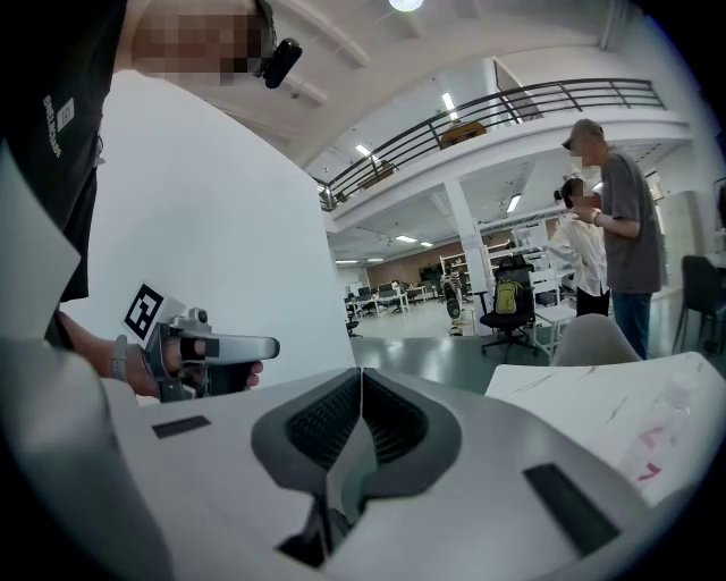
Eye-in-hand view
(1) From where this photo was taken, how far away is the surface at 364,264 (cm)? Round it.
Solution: 570 cm
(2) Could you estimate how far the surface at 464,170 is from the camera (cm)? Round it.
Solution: 189 cm
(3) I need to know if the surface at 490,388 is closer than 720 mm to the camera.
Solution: yep
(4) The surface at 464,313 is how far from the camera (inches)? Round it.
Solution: 148 in
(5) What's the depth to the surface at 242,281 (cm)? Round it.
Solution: 74 cm
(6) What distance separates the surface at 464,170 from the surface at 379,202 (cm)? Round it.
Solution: 141 cm
